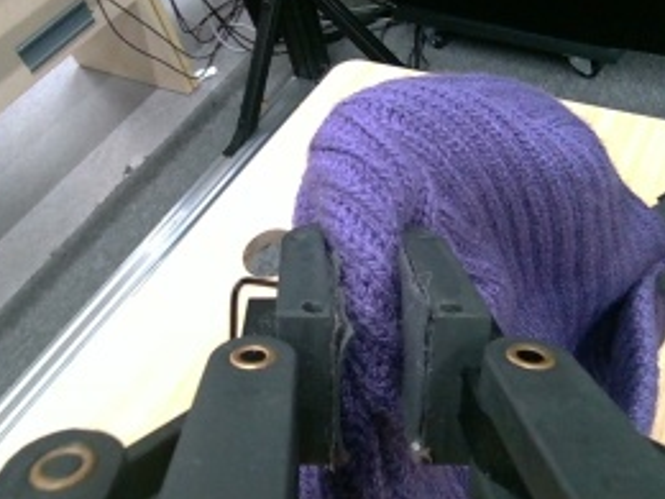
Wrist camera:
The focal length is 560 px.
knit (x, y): (372,341)
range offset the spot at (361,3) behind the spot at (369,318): 155 centimeters
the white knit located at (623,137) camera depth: not visible
